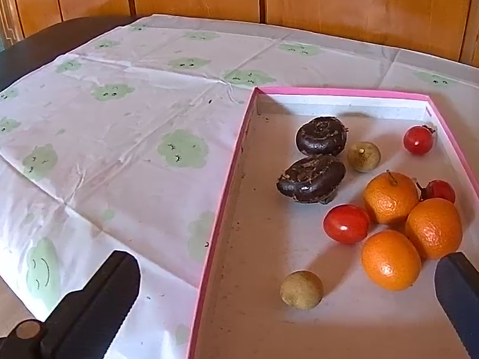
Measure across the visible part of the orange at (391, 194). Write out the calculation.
Actual size ≈ 3.8 cm
Opposite edges: (372, 219), (406, 176)
Apparent size = √((406 − 372)² + (219 − 176)²) = 55 px
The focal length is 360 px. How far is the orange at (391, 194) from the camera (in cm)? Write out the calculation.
Distance from the camera = focal length × actual size ÷ apparent size = 360 × 3.8 ÷ 55 = 24.9 cm
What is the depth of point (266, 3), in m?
0.640
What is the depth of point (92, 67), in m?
0.511
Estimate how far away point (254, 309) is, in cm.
19.9
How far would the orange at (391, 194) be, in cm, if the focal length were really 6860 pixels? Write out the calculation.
Distance from the camera = focal length × actual size ÷ apparent size = 6860 × 3.8 ÷ 55 = 474.0 cm
